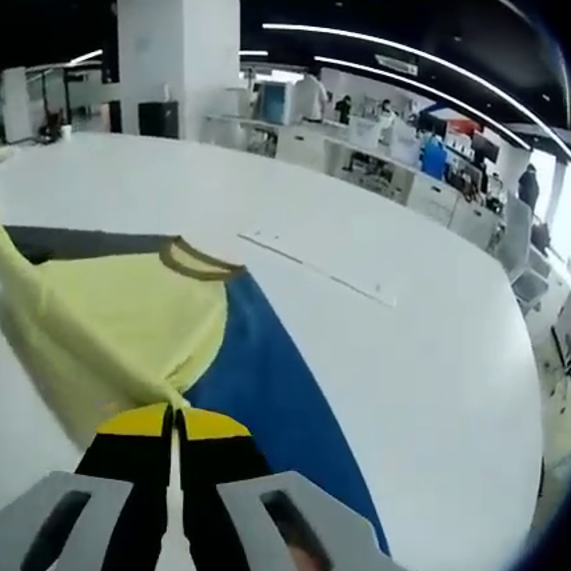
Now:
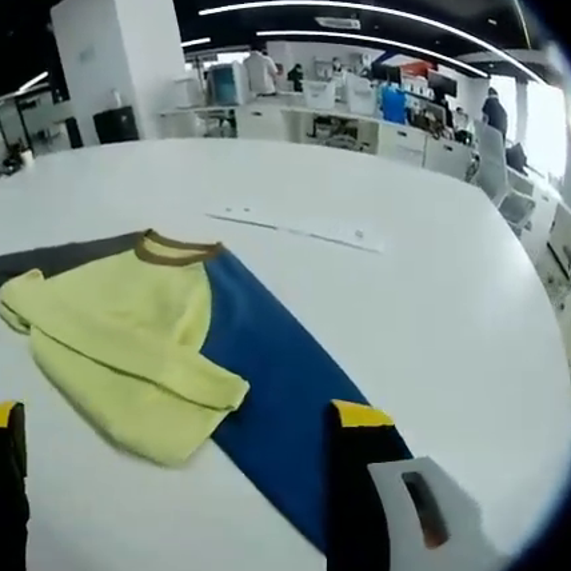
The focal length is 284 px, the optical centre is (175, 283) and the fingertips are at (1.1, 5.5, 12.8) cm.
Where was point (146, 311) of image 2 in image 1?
[160, 318]
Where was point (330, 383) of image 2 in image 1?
[322, 429]
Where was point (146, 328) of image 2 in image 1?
[157, 336]
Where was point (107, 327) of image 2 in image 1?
[118, 326]
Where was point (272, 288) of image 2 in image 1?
[285, 322]
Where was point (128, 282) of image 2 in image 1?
[148, 285]
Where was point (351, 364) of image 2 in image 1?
[346, 415]
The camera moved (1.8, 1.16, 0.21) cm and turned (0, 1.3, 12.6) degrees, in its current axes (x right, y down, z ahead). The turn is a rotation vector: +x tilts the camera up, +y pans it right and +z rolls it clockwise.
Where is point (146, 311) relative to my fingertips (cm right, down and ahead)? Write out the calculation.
Same point in image 1: (160, 318)
Lens distortion: small
Without the rotation = (160, 318) rotated by (0, -1.3, -12.6) degrees = (162, 321)
Disparity in x = 162 - 146 = 16 px
Pixels from centre = 162 - 175 = -13 px
Depth = (focal length * move right - pixels from centre * move ahead) / disparity = (284 * 1.8 - (-13) * 0.21) / 16 = (511.2 - (-2.73)) / 16 = 513.93 / 16 = 32.1 cm
Right of the camera = (x - centre x) * depth / focal length = (146 - 175) * 32.1 / 284 = -3.3 cm
Down from the camera = (y - centre y) * depth / focal length = (311 - 283) * 32.1 / 284 = 3.2 cm
From the fingertips = (right, down, depth) - fingertips = (-3.3, 3.2, 32.1) - (1.1, 5.5, 12.8) = (-4.4, -2.3, 19.3) cm
Between the fingers? no
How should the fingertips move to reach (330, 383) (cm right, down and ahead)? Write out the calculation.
Same point in image 1: (322, 429)
Lens distortion: too large to triangulate
Depth: about 21.2 cm
Right of the camera: about 13.7 cm
Down from the camera: about 8.9 cm
From the fingertips = (right, down, depth) - fingertips = (13.7, 8.9, 21.2) - (1.1, 5.5, 12.8) = (12.6, 3.4, 8.4) cm
Between the fingers? no
